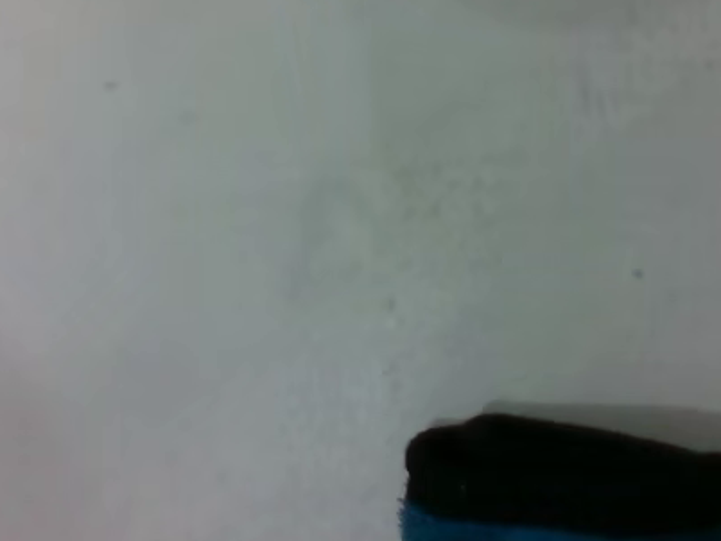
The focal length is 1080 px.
Which of pixel (483, 43) and pixel (221, 421) is the camera farther from?
pixel (221, 421)
What depth would a depth sensor at the camera report for pixel (671, 144)? Answer in centimeters.
25.4 centimeters
How far away from the viewer does pixel (241, 443) sit? Answer in centimeters.
30.4 centimeters
What is the distance between the camera and pixel (666, 353)? Answer in centimeters.
26.1 centimeters
From this vantage point, how far off is pixel (304, 20)? Answer in centimeters.
28.1 centimeters
Tell me the distance from the viewpoint to pixel (189, 38). Answer in centimeters.
29.3 centimeters
